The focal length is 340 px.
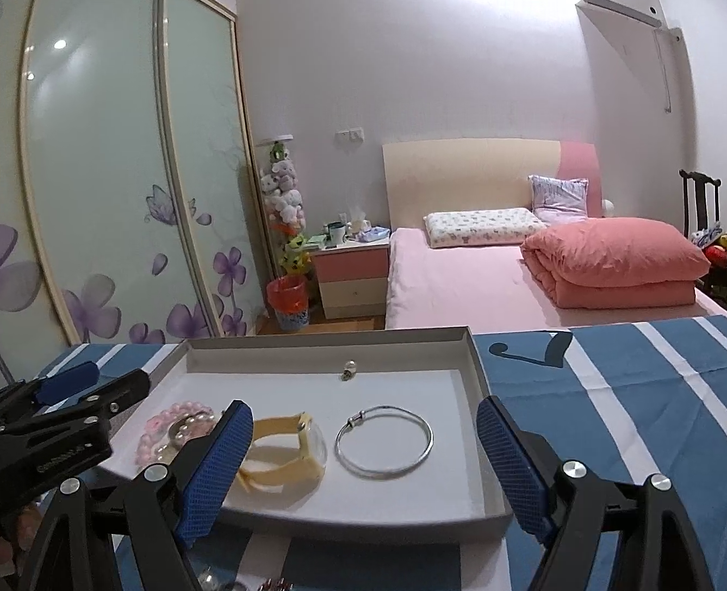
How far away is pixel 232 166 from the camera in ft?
6.16

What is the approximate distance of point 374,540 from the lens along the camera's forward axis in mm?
150

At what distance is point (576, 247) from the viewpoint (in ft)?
3.06

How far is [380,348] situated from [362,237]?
1.71 meters

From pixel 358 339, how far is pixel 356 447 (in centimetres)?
12.4

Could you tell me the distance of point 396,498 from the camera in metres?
0.19

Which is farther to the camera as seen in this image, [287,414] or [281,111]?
[281,111]

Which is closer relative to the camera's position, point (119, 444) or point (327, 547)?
point (327, 547)

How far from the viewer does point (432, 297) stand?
47.30 inches

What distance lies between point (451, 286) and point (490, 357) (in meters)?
0.96

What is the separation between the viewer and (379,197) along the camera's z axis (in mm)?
2128

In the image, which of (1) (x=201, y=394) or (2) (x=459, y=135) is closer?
(1) (x=201, y=394)

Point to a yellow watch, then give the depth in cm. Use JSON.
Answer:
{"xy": [285, 450], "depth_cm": 24.0}

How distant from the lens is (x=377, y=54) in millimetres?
1762

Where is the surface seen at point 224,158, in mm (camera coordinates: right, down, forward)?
(-825, -827, 1771)

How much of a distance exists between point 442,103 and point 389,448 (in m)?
2.15

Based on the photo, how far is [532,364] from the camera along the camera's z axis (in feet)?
0.98

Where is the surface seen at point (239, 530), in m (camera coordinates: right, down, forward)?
(-0.083, 0.154, 0.170)

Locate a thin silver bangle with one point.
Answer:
(385, 450)

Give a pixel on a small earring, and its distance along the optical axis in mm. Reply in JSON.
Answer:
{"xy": [348, 369], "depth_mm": 324}
